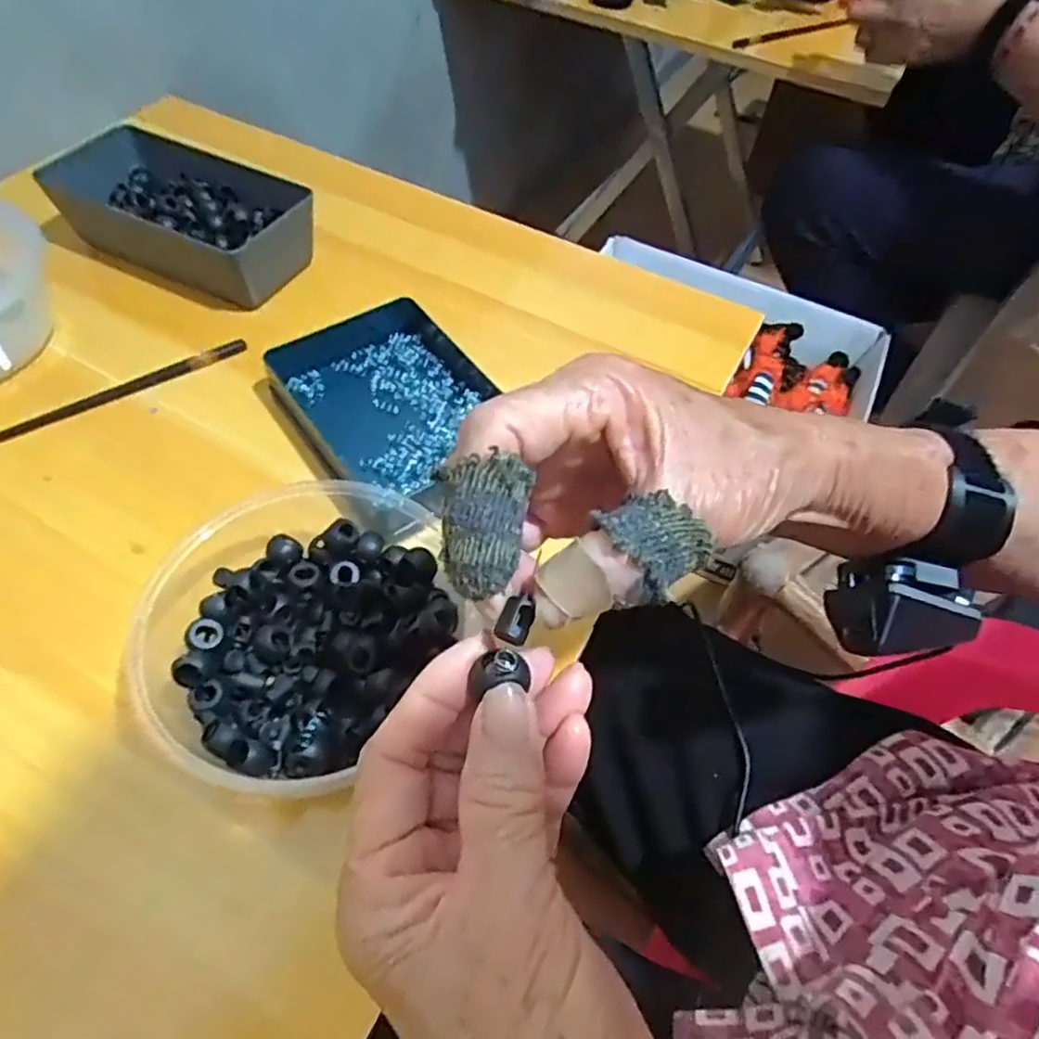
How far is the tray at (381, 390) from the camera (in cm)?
42.2
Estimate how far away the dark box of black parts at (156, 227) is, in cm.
50.5
